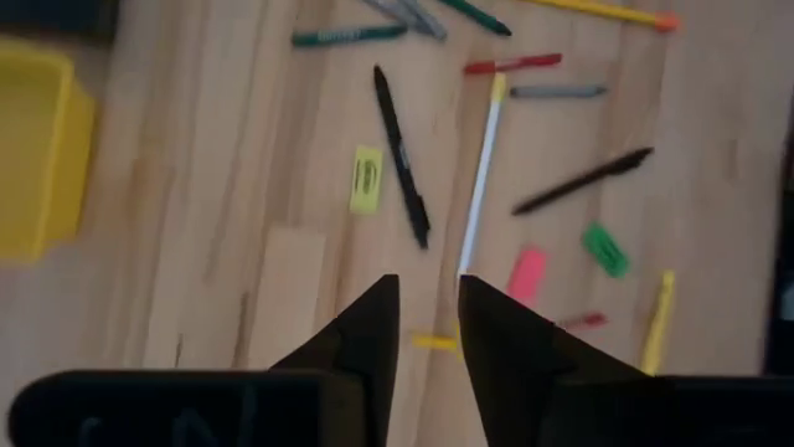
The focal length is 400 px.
- Which way should the wrist camera pan, right or left, to bring the green eraser @ (602,247) to the middle of the image?
- Right.
- If a scanner read the photo column by column starting from the left, which would it reach first: the yellow-orange pencil @ (663,20) or the white pencil @ (500,80)?
- The white pencil.
- Suppose wrapping paper unrolled sideways across the frame reached the white pencil @ (500,80) first and the yellow-orange pencil @ (663,20) second. Which edge, left or right, did it start at?
- Left.
- If the items were numbered upward starting from the bottom of the picture, which of the yellow-orange pencil @ (663,20) or the green eraser @ (602,247) gets the larger number?
- The yellow-orange pencil.
